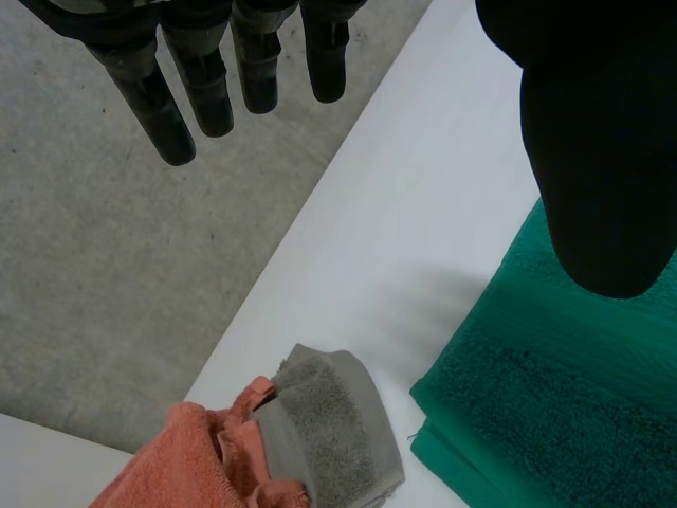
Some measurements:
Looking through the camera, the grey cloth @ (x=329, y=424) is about 0.298 meters away.
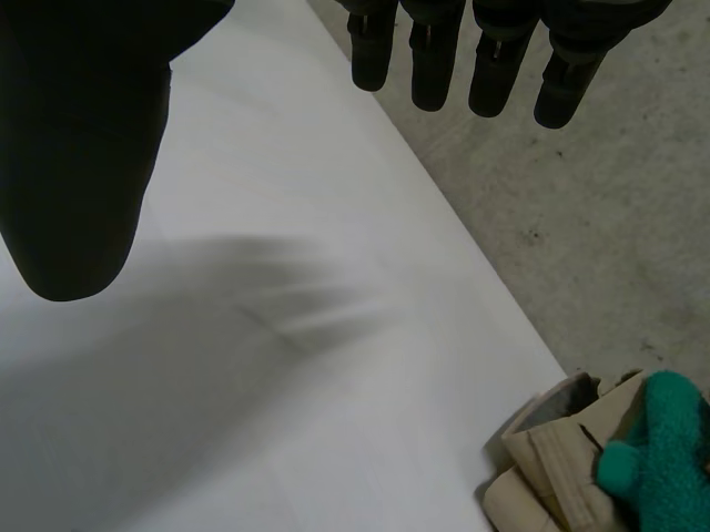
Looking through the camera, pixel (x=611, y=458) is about 0.247 meters away.
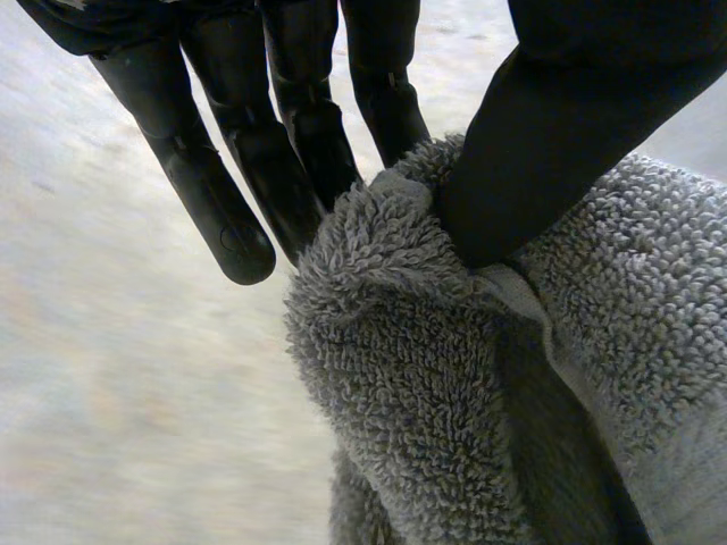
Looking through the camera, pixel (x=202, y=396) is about 0.567 meters away.
